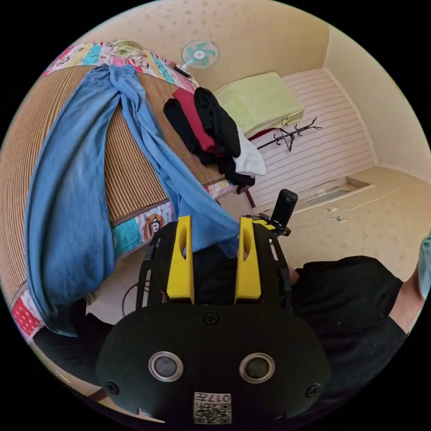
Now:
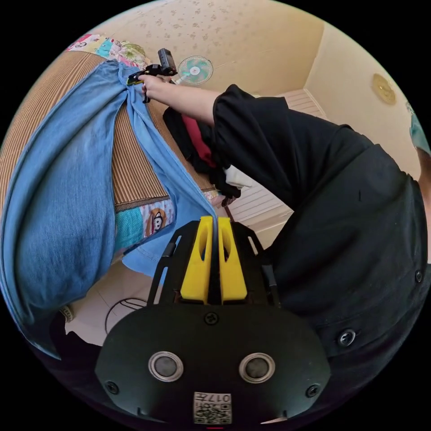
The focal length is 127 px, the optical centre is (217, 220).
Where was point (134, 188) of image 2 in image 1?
[129, 200]
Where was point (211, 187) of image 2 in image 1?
[220, 178]
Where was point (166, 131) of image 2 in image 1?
[167, 126]
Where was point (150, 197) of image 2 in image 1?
[145, 206]
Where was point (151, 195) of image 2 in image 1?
[146, 203]
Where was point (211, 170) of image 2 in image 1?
[220, 160]
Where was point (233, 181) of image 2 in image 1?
[243, 170]
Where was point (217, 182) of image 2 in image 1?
[226, 172]
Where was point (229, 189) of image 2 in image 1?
[240, 179]
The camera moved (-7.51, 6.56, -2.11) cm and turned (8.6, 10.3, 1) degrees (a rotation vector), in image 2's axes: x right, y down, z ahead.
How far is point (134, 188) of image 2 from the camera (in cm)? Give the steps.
Match in image 1: (129, 200)
Lens distortion: too large to triangulate
Depth ≈ 25.3 cm
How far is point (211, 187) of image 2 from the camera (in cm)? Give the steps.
Match in image 1: (220, 178)
Lens distortion: small
Corrected for the turn = (220, 178) rotated by (-8.6, -10.3, -1) degrees = (197, 198)
Disparity in x = 197 - 211 = -14 px
Pixels from centre = 197 - 217 = -20 px
Depth = (focal length × move right - pixels from centre × move ahead) / disparity = (127 × (-7.51) - (-20) × (-2.11)) / (-14) = (-953.77 - 42.2) / (-14) = -995.97 / (-14) = 71.1 cm
